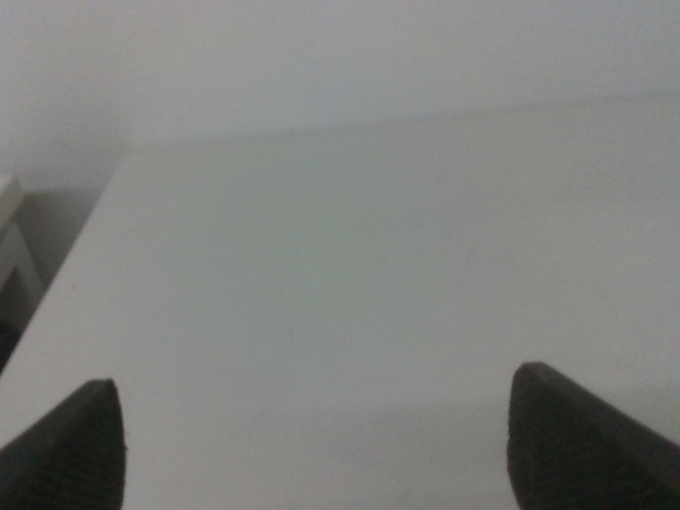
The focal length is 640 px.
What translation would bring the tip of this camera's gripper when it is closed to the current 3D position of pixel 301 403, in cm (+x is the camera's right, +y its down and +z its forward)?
(-1.8, 4.8, 21.6)

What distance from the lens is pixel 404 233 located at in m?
0.47

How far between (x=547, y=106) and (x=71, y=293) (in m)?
0.47

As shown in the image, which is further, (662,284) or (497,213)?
(497,213)

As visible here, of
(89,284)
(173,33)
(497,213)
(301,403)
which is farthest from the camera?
(173,33)

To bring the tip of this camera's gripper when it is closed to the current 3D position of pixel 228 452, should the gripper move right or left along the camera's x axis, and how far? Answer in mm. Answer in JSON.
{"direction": "left", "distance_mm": 52}

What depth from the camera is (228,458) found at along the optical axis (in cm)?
30.9

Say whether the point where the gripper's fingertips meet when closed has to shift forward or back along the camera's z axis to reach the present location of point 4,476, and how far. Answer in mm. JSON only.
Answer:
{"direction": "back", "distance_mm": 38}

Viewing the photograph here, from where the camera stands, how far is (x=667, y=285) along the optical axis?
0.39m

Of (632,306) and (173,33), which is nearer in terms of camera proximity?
(632,306)

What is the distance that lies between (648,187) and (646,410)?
0.23 metres

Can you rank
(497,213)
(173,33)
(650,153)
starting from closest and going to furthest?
(497,213) → (650,153) → (173,33)

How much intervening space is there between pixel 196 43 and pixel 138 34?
0.174 ft

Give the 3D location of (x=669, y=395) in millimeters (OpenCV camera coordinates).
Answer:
(158, 68, 318)

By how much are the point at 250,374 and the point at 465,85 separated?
39.8 cm

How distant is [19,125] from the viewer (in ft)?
2.05

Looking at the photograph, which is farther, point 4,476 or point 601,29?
point 601,29

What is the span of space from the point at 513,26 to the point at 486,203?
209 mm

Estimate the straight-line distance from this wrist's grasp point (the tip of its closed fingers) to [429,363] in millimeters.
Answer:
241

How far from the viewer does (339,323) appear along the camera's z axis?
0.39m

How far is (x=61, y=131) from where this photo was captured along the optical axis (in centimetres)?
63.0

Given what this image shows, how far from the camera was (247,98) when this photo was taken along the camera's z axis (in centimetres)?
62.3

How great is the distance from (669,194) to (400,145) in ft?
0.75

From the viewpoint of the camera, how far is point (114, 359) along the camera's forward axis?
1.240 feet

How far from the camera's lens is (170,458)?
31.2 centimetres

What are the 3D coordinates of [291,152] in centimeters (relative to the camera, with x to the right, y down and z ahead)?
(-4.7, -9.9, 61.3)

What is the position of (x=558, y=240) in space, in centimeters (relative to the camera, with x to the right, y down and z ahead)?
(14.8, -1.0, 44.3)
